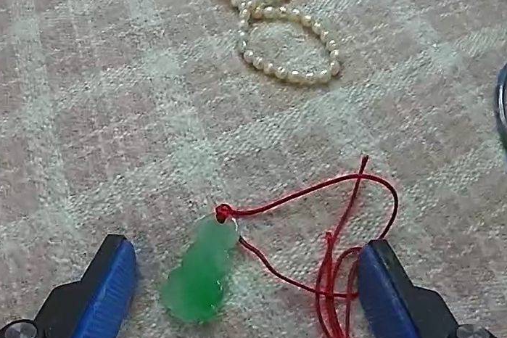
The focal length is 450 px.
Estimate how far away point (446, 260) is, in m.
0.119
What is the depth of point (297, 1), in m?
0.165
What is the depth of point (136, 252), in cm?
12.0
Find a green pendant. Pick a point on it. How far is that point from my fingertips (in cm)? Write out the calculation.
Where the fingertips would meet: pixel (241, 248), depth ~ 13.1 cm
Green pendant: pixel (194, 288), depth ~ 11.3 cm
Forward = object depth - fingertip depth = 11.3 - 13.1 = -1.8 cm
Right of the fingertips ~ -1.2 cm
Down from the fingertips ~ 0.7 cm
Total distance = sqrt(forward**2 + right**2 + down**2) = sqrt((-1.8)**2 + (-1.2)**2 + 0.7**2) = 2.3 cm
